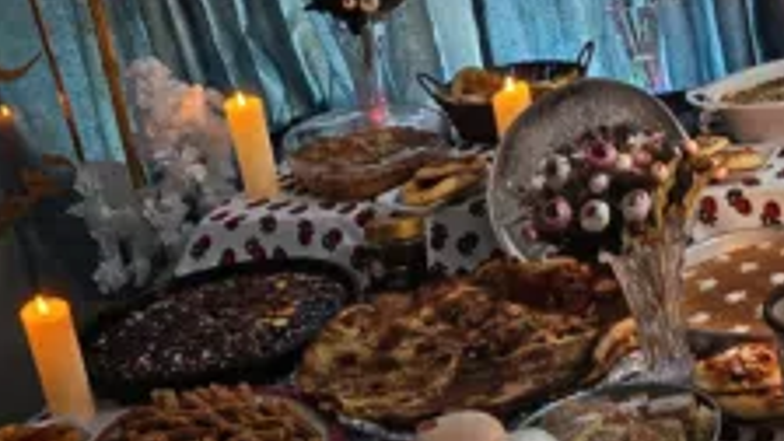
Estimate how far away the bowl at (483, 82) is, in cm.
236.3
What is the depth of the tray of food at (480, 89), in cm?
236.3
